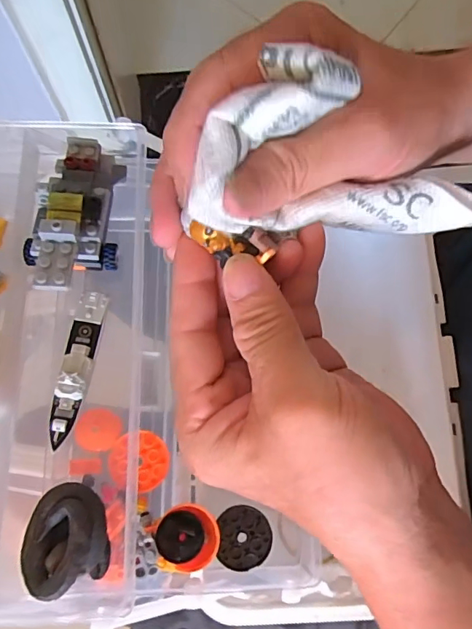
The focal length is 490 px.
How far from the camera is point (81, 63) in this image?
57.7 centimetres

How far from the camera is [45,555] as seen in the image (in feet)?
0.661

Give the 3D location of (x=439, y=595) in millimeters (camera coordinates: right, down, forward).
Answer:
(76, 105, 182)

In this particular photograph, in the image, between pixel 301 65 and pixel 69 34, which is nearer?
pixel 301 65

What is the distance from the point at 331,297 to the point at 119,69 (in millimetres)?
1078

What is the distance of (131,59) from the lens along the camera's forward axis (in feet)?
3.928

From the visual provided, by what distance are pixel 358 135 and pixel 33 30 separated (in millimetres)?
493

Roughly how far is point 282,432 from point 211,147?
10.4cm

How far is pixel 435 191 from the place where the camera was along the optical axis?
0.686ft

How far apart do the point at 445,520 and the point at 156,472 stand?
14.0cm

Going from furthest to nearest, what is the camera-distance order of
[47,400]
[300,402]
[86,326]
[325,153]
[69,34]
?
[69,34] → [47,400] → [86,326] → [325,153] → [300,402]

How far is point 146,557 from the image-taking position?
0.782ft

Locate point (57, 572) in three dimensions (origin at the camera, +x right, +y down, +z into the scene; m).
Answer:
(-0.072, 0.104, 0.196)

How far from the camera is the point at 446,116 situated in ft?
0.697

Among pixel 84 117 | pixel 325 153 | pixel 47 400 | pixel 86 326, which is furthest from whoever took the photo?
pixel 84 117

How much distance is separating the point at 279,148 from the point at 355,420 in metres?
0.108

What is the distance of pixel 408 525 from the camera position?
180 millimetres

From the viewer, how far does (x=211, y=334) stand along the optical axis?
213mm

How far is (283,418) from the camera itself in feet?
0.558

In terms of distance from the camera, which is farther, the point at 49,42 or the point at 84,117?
the point at 84,117

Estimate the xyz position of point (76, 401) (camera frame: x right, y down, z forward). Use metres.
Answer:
(-0.075, 0.041, 0.227)

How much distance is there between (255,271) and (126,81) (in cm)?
88.7

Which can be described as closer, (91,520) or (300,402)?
(300,402)
